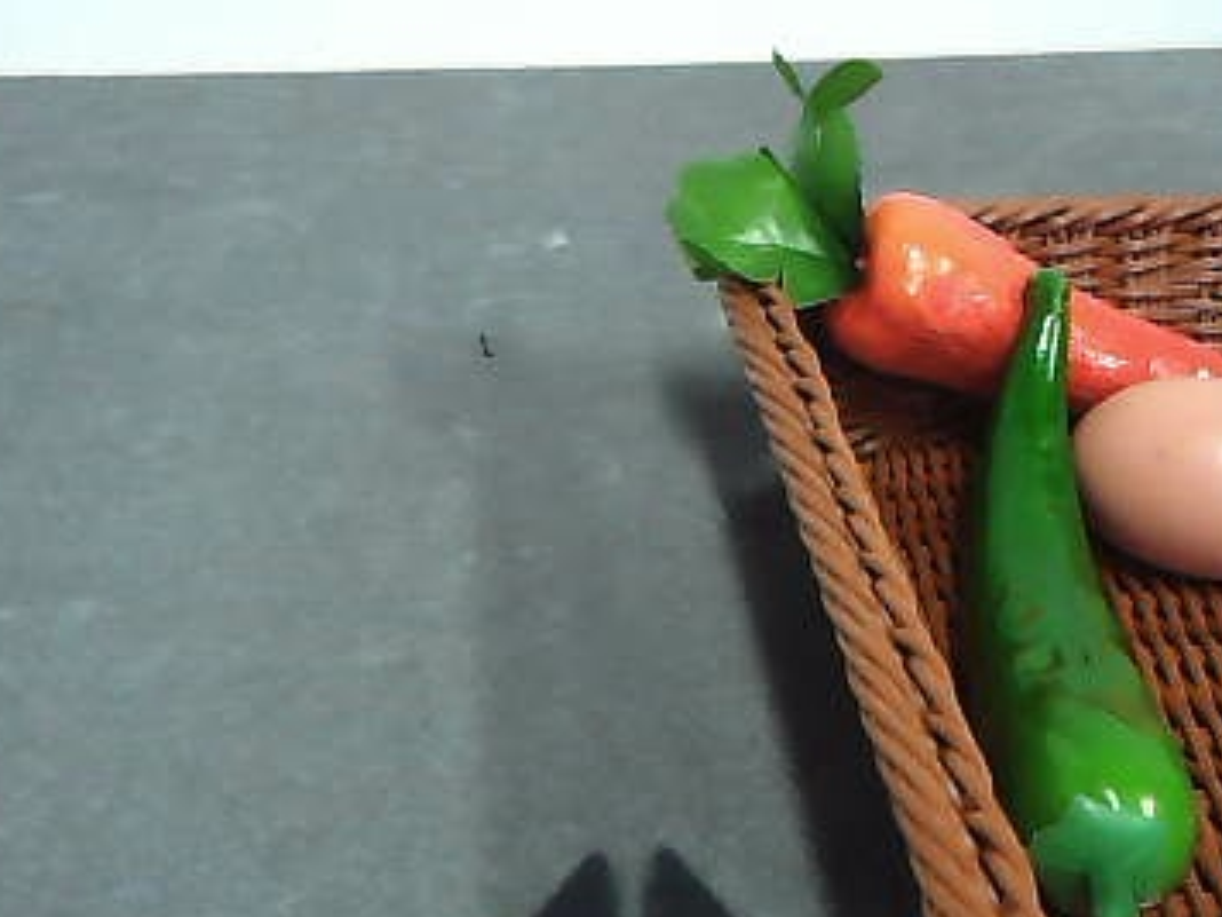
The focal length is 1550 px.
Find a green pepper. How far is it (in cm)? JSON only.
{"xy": [1065, 695], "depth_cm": 27.0}
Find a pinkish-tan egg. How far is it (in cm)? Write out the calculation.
Location: (1209, 482)
Edge pixels: (1216, 379), (1216, 578)
Size in the image = 578 - 379 = 199 px
True size ≈ 4.4 cm
Depth = focal length * true size / size in the image = 1550 * 4.4 / 199 = 34.3 cm
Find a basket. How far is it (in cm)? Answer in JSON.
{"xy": [883, 619], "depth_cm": 25.5}
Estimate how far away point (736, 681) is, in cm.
34.1
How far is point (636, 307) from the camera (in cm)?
50.3
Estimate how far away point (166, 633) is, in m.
0.351
